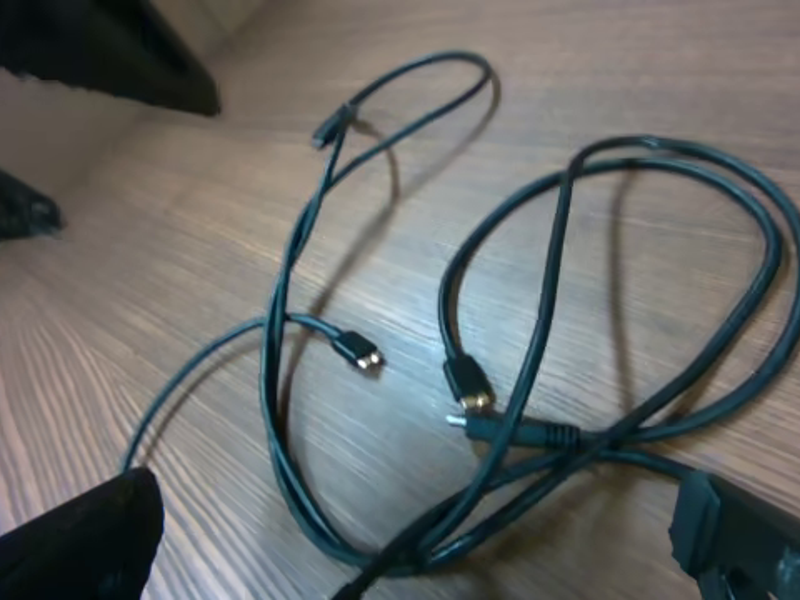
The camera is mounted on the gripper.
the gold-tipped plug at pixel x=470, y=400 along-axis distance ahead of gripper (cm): 12.4
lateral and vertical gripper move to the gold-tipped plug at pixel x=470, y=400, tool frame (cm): 1.9 right, 6.7 down
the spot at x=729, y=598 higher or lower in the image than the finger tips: lower
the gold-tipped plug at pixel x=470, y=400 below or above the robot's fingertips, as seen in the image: above
